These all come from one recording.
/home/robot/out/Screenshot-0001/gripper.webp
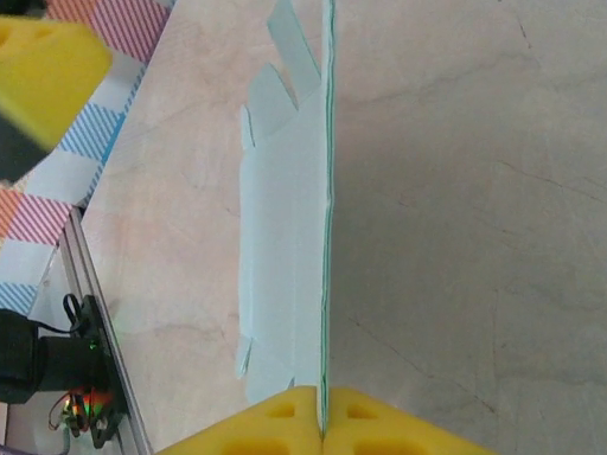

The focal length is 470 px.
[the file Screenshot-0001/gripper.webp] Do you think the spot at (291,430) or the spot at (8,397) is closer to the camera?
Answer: the spot at (291,430)
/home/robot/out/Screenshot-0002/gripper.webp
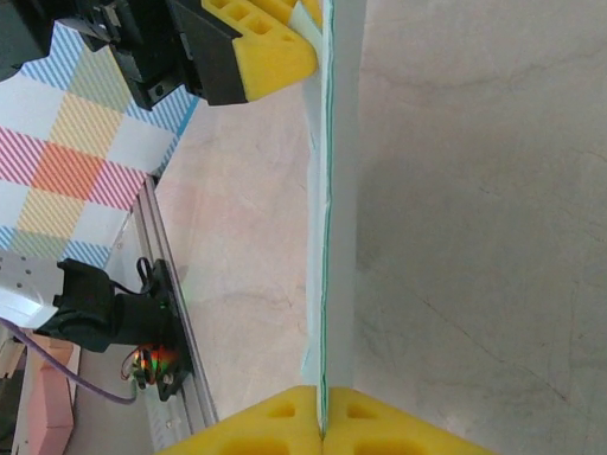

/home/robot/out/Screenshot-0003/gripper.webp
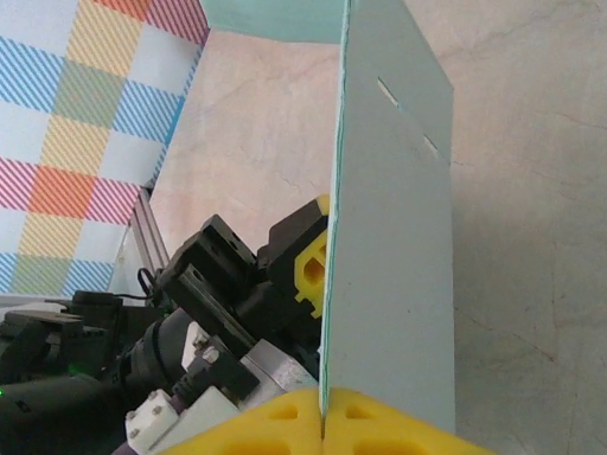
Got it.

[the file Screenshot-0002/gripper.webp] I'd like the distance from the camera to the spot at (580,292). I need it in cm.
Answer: ~23 centimetres
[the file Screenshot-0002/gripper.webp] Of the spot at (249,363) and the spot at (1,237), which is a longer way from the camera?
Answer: the spot at (1,237)
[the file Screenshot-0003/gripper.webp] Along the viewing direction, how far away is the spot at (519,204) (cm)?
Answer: ~25 centimetres
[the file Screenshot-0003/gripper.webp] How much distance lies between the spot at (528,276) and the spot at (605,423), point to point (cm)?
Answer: ~8 centimetres
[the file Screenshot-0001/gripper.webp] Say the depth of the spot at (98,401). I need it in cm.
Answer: ~53 centimetres
